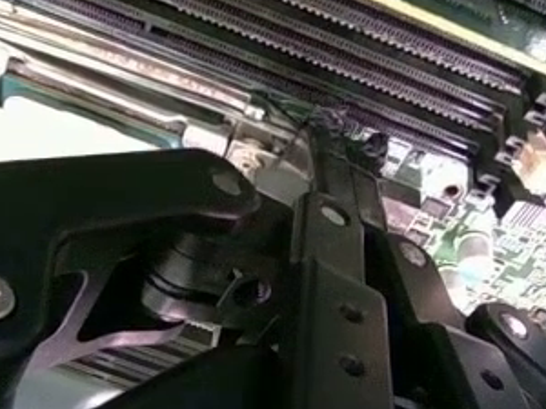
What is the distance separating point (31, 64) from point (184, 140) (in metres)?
0.036

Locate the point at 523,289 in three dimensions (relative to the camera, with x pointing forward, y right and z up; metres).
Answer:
(0.177, 0.061, -0.021)

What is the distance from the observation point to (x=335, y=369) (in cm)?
7.9

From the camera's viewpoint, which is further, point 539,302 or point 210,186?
point 539,302

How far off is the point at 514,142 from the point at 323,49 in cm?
4.0

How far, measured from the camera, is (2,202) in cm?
8.7

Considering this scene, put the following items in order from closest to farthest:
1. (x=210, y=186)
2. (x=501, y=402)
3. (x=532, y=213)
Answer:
(x=501, y=402) → (x=210, y=186) → (x=532, y=213)

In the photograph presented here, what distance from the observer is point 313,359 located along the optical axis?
0.258 feet

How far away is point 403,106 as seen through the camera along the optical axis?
146mm

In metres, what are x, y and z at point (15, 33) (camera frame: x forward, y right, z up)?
(0.149, -0.053, 0.035)

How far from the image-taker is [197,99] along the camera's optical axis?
0.507ft

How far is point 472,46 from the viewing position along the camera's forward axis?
13.1cm

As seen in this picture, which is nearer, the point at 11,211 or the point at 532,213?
the point at 11,211

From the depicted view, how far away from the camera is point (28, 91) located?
6.10 inches

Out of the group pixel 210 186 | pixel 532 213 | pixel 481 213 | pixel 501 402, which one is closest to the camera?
pixel 501 402

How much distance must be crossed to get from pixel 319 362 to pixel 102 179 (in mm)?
42

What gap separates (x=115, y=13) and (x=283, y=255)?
63 millimetres

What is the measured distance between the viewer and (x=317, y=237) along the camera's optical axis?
0.114 m

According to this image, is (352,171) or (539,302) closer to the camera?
(352,171)

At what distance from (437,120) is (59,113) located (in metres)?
0.080

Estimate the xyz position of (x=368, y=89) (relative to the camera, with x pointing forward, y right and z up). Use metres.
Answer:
(0.146, 0.019, 0.023)

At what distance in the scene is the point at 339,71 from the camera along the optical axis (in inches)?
5.74

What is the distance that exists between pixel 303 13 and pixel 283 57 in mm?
11
